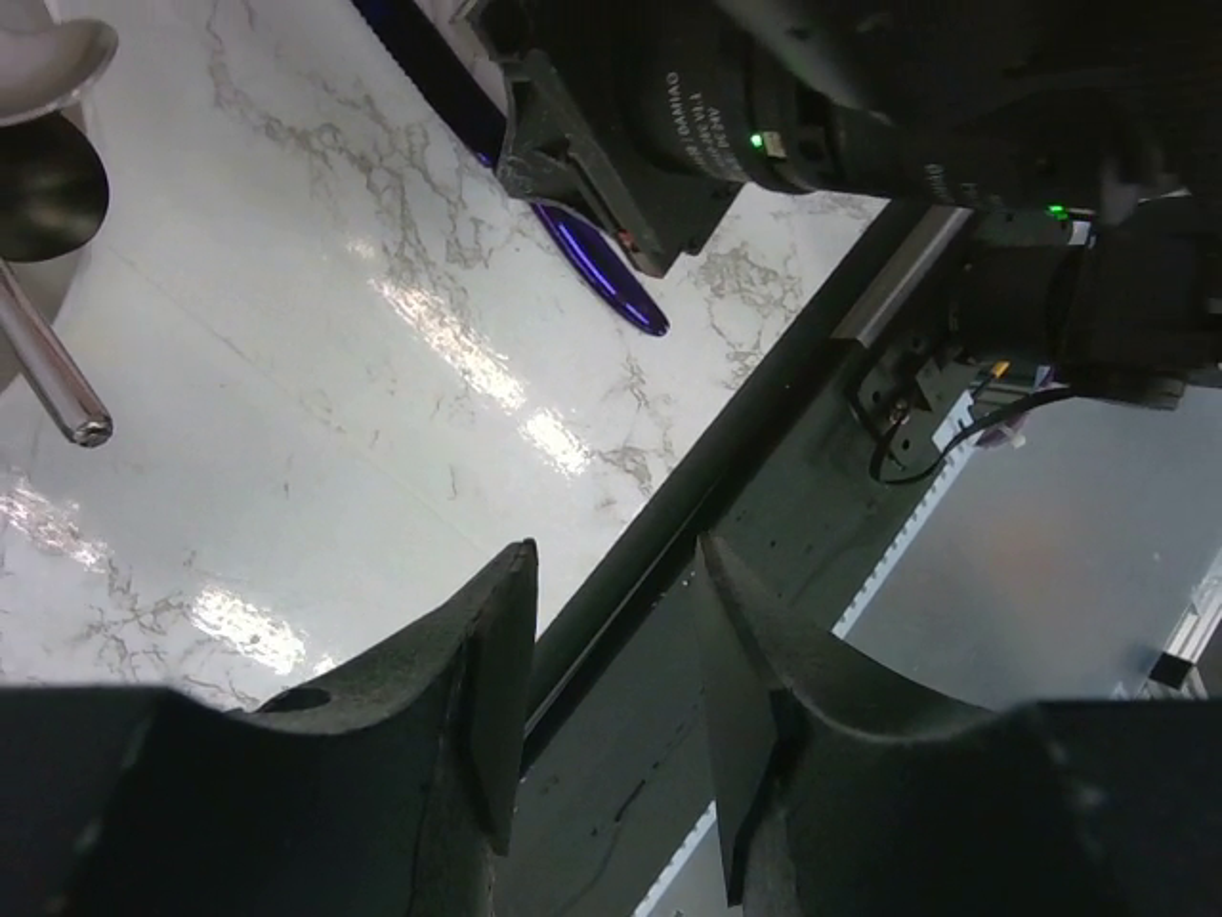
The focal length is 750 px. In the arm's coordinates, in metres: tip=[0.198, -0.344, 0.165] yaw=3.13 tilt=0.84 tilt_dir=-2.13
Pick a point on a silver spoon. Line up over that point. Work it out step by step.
Silver spoon: at (48, 67)
Spot straight below the gripper: (408, 445)
Error right in the image ≈ -0.086 m
Error up in the image ≈ 0.090 m
Image right, in the arm's axes = (cos(yaw), sin(yaw)) = (cos(3.13), sin(3.13)) = (-1.000, 0.012)
Image up, in the arm's axes = (-sin(yaw), cos(yaw)) = (-0.012, -1.000)
Move = error right × image right + error up × image up = -0.086 × (-1.000, 0.012) + 0.090 × (-0.012, -1.000) = (0.085, -0.091) m
New position = tip + move = (0.198, -0.344) + (0.085, -0.091) = (0.283, -0.435) m
Distance to move = √(0.085² + (-0.091)²) = 0.125 m
Lined up already (within 0.02 m)? 0.125 ≥ 0.02, so no
